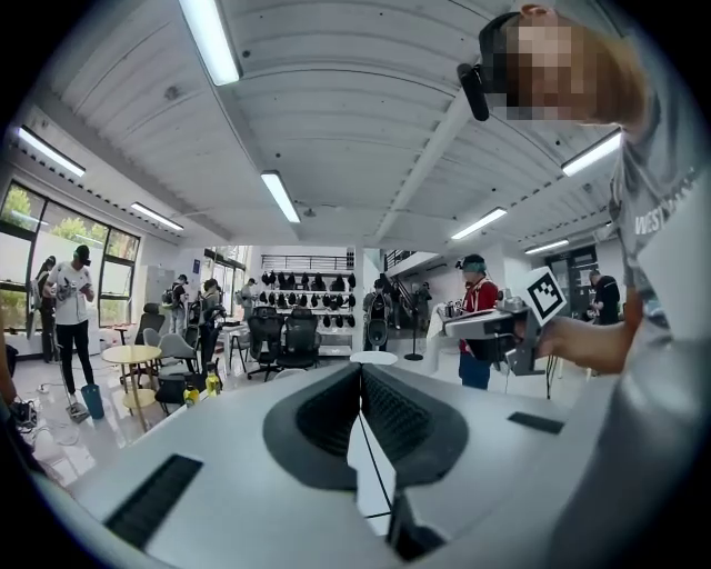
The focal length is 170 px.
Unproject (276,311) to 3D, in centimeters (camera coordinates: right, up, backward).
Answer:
(-118.5, -39.3, -229.8)

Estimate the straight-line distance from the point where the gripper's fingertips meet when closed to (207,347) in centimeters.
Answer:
163.0

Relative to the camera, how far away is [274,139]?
4.379 ft

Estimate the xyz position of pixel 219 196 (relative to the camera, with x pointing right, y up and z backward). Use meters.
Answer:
(-2.248, 1.451, -2.097)

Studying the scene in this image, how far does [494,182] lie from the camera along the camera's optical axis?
178.5 cm

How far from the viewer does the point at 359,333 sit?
3474mm

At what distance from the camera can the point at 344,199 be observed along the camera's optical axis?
8.500ft

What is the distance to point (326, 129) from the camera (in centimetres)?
129.5

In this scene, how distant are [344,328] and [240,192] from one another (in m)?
3.092

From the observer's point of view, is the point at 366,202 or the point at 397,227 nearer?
the point at 366,202

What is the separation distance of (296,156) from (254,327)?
7.454ft

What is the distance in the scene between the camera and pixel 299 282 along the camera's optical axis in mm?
3405

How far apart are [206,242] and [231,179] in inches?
118.33

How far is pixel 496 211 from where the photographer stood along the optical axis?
71.78 inches

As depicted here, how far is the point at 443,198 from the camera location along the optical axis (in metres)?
2.375

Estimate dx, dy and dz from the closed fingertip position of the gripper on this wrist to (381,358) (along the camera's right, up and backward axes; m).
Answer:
(0.254, -0.742, -1.607)

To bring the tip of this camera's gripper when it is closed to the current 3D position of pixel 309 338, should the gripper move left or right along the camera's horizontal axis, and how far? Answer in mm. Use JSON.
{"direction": "left", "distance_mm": 765}

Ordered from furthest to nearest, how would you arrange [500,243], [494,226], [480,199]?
[500,243]
[494,226]
[480,199]

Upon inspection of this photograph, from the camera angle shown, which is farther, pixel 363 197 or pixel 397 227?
pixel 397 227

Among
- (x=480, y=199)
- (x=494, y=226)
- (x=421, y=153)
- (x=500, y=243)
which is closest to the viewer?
(x=421, y=153)

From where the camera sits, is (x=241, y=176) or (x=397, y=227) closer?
(x=241, y=176)

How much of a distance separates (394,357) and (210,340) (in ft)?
5.875

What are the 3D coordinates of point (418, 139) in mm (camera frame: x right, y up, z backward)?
(638, 1526, -1378)

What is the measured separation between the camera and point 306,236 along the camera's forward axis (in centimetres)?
396.3

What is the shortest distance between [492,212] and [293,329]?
3.429 metres

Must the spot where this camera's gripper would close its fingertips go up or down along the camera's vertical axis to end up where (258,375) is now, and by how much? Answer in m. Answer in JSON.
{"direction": "down", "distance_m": 1.407}

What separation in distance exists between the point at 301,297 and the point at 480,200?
3.727 meters
